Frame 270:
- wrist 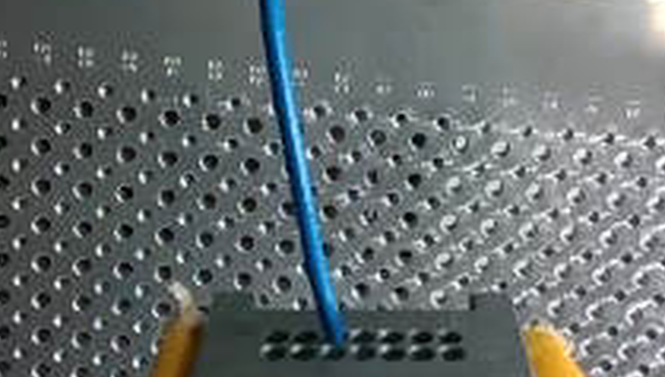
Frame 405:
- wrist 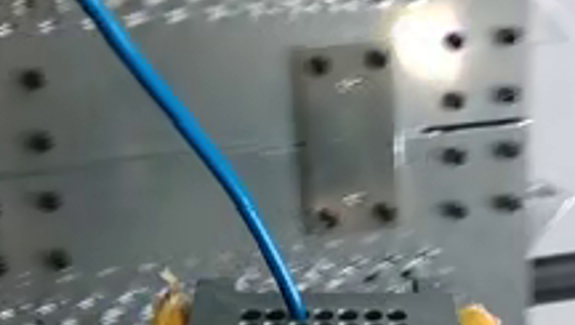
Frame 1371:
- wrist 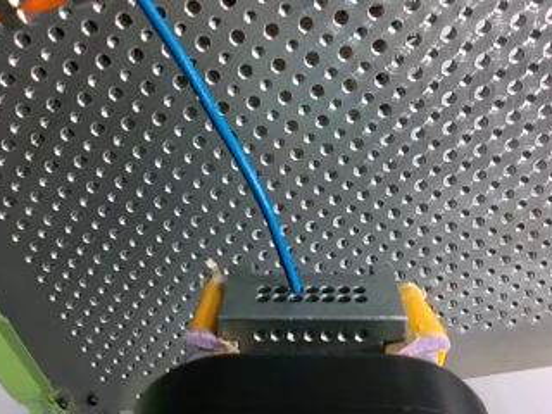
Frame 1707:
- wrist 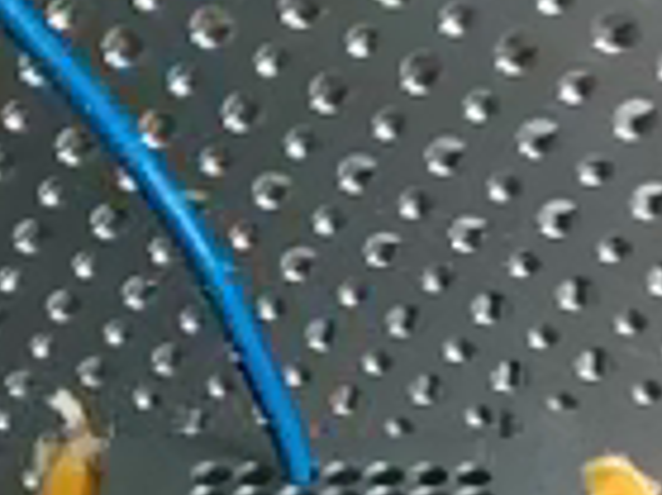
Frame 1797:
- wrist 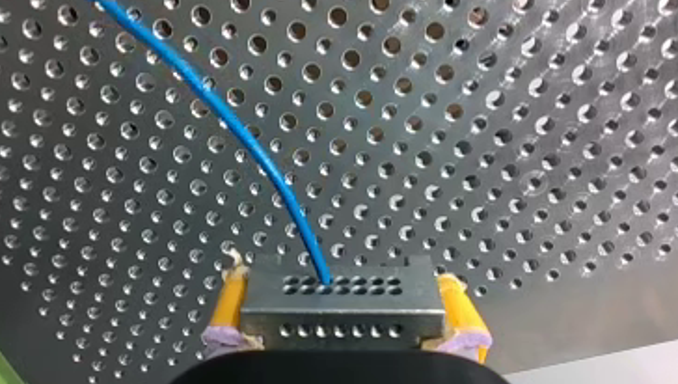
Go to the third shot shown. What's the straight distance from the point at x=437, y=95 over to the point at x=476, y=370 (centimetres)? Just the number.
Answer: 27.4
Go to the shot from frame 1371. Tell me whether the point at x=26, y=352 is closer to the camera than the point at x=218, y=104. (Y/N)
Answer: N
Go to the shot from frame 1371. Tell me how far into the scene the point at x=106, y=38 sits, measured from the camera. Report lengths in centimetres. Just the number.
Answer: 30.6
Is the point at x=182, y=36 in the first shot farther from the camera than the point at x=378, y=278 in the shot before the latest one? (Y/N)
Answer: Y
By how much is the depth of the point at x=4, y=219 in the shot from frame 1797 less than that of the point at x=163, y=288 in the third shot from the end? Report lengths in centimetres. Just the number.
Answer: 9.3
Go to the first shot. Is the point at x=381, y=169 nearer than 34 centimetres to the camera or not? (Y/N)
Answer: N
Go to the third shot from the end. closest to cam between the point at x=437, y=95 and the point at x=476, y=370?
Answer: point at x=437, y=95
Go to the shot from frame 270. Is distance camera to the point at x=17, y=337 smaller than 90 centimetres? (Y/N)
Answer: Y
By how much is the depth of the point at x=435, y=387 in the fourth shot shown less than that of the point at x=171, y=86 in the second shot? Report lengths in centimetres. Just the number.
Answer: 5.9
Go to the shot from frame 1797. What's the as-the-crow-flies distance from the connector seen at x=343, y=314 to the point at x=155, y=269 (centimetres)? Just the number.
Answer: 24.5
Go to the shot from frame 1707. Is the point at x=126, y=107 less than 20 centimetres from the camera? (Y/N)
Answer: N
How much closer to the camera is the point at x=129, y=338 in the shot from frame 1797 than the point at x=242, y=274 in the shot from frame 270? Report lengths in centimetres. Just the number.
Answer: 12.6
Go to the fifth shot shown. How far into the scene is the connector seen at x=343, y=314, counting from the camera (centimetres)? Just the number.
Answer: 11.1
